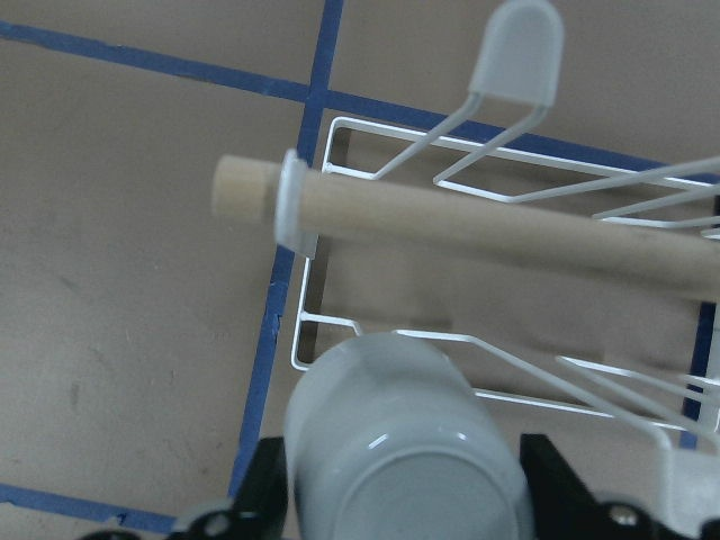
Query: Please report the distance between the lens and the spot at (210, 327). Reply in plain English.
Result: Estimated at 27.7 cm.
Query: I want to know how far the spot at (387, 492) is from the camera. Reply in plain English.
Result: 12.1 cm.
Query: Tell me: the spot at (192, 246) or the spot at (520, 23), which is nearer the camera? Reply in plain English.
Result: The spot at (520, 23) is closer.
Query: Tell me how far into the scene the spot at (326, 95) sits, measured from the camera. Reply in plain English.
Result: Maybe 28.1 cm.
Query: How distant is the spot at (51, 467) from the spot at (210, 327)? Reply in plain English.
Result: 11.1 cm or so.
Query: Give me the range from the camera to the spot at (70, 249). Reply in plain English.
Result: Maybe 27.5 cm.
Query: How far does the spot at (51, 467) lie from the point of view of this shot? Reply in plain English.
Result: Depth: 27.3 cm.
